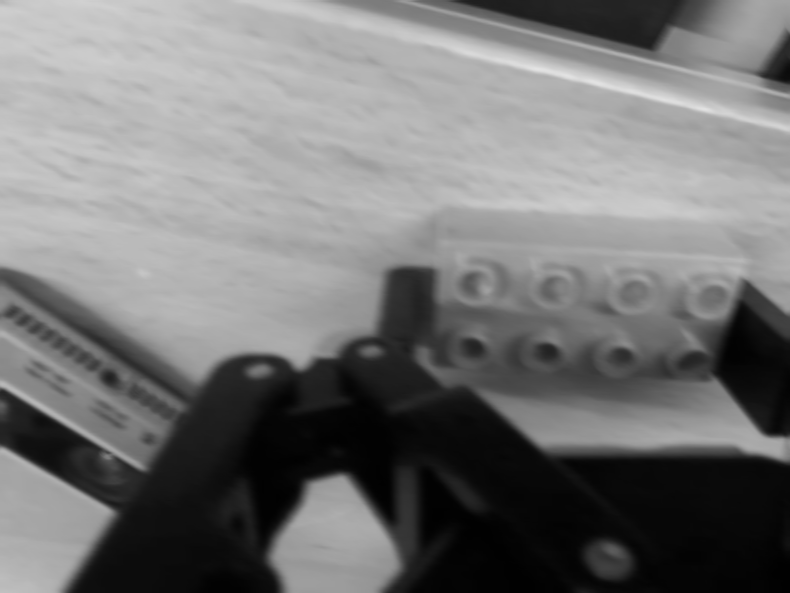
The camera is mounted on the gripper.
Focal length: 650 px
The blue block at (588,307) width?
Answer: 0.037 m
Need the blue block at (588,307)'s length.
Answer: 0.065 m
